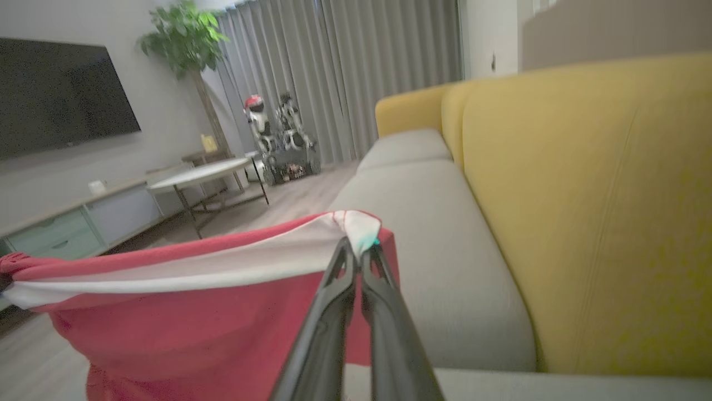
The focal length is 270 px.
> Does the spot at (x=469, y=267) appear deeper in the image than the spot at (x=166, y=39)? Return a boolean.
False
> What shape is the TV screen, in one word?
Rectangular
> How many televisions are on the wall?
one television
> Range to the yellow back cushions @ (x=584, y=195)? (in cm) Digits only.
32.7
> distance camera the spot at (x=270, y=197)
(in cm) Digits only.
276.3
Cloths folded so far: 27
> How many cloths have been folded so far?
So far, 27 cloths have been folded.
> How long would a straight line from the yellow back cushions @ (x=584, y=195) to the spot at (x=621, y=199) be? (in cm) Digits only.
3.9
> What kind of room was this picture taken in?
a living room
